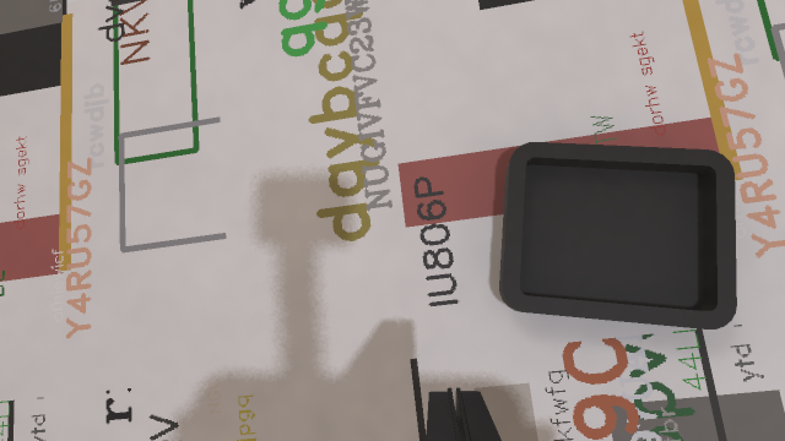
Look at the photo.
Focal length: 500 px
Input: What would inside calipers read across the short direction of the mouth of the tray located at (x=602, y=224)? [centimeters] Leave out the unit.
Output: 6
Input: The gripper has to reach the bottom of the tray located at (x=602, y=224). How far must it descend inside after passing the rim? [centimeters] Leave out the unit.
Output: 1
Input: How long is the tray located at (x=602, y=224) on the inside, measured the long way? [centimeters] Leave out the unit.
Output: 7
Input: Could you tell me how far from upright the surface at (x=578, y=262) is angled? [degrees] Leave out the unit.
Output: 90
